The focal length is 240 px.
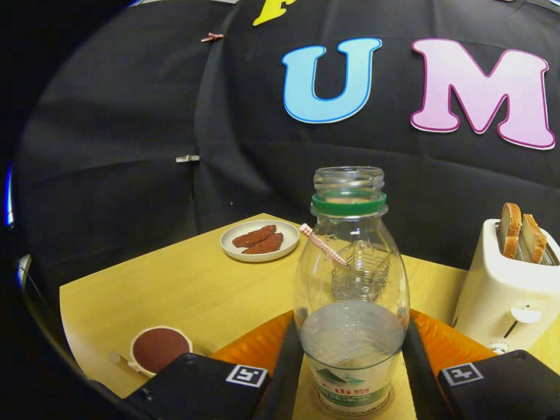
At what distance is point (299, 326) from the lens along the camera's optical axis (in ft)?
0.356

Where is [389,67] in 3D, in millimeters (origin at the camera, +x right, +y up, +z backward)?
(230, 408, -434)

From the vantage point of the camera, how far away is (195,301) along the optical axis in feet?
1.310

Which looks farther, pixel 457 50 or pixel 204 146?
pixel 204 146

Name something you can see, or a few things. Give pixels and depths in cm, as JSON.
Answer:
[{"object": "bottle", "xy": [351, 295], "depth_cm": 9.1}]

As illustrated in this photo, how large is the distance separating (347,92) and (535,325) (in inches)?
26.35

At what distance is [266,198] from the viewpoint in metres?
0.903

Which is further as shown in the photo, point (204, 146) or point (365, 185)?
point (204, 146)

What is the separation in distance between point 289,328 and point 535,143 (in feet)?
1.834

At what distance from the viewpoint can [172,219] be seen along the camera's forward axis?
104.9 centimetres

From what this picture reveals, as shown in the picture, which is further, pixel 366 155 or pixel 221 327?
pixel 366 155

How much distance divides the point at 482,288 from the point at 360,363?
0.174 meters

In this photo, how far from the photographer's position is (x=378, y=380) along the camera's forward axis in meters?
0.093

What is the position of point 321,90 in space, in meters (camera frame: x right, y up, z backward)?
(0.092, 0.391, -0.589)

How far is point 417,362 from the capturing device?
6.9 cm

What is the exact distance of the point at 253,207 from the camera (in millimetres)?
982

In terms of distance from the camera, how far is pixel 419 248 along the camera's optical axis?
50.1 centimetres

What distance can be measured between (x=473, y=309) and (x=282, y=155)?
2.320 ft
